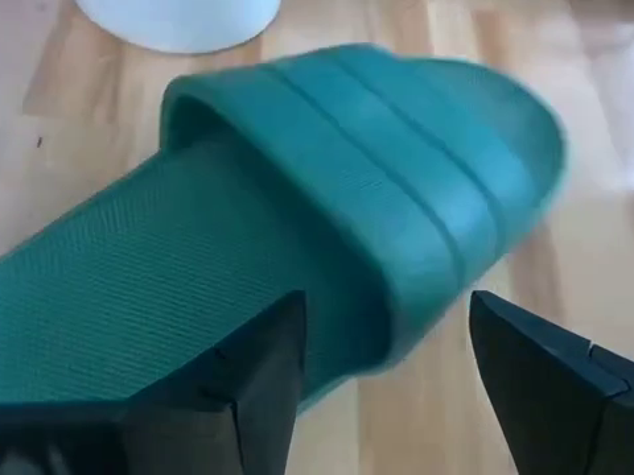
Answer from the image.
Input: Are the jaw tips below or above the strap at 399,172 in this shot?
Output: below
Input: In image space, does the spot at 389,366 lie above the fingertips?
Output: nope
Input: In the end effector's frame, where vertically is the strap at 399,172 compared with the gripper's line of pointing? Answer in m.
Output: up 0.030
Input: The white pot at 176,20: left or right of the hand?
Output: left
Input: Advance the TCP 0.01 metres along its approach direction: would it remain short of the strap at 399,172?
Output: yep
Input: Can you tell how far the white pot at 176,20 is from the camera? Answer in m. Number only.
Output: 0.190
